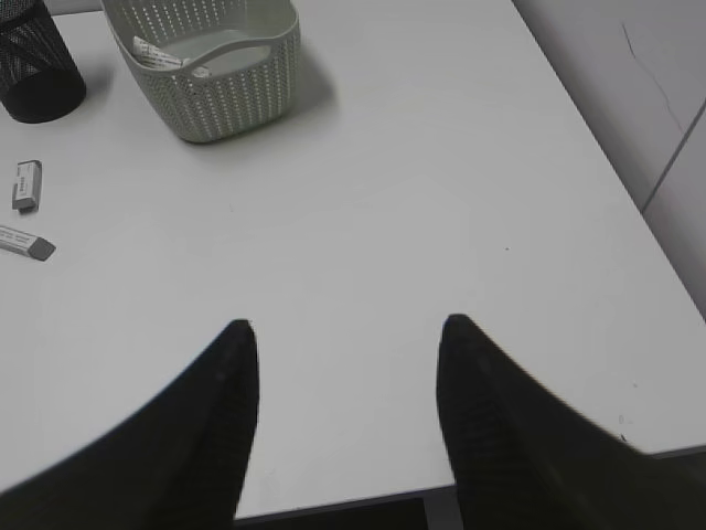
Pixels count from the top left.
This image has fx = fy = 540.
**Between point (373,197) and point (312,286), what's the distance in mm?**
It's about 99 millimetres.

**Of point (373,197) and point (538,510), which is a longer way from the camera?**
Point (373,197) is the more distant one.

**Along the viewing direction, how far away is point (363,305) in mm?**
The depth is 388 millimetres.

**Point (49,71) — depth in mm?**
It's roughly 508 millimetres from the lens.

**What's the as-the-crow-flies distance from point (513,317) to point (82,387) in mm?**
294 millimetres

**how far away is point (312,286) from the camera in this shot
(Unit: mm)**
399 millimetres, roughly.

